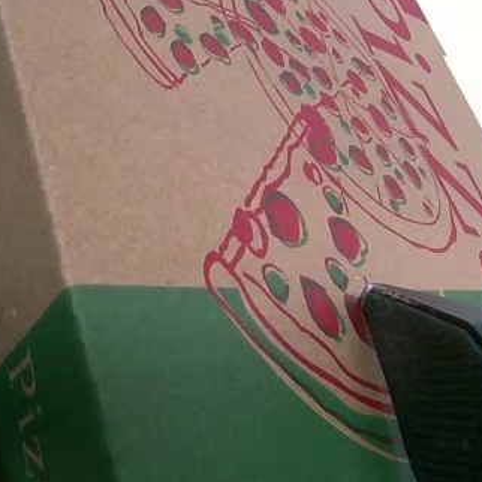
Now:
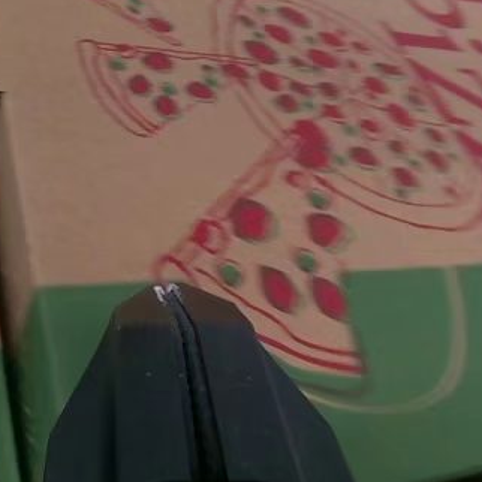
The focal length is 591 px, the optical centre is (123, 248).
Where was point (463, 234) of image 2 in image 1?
[443, 256]
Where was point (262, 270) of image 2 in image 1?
[303, 281]
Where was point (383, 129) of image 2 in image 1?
[370, 131]
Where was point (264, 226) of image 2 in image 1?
[297, 227]
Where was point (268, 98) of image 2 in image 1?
[275, 72]
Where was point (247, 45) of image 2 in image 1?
[248, 5]
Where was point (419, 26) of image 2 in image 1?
[379, 28]
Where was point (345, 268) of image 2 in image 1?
[368, 286]
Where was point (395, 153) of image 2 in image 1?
[383, 159]
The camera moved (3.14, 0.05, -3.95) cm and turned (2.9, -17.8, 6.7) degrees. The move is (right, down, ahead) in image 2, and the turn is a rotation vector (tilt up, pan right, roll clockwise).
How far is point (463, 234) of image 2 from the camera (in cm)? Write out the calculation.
In image 1: (443, 256)
Lens distortion: small
With the camera's turn undone = (443, 256) rotated by (-2.9, 17.8, -6.7) degrees = (740, 232)
Disparity in x = 740 − 463 = 277 px
Pixels from centre = 740 − 123 = 617 px
Depth = (focal length × move right − pixels from centre × move ahead) / disparity = (591 × 3.14 − 617 × (-3.95)) / 277 = (1855.74 − (-2437.15)) / 277 = 4292.89 / 277 = 15.5 cm
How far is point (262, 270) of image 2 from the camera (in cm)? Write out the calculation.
In image 1: (303, 281)
Lens distortion: small
With the camera's turn undone = (303, 281) rotated by (-2.9, 17.8, -6.7) degrees = (539, 282)
Disparity in x = 539 − 262 = 277 px
Pixels from centre = 539 − 123 = 416 px
Depth = (focal length × move right − pixels from centre × move ahead) / disparity = (591 × 3.14 − 416 × (-3.95)) / 277 = (1855.74 − (-1643.2)) / 277 = 3498.94 / 277 = 12.6 cm
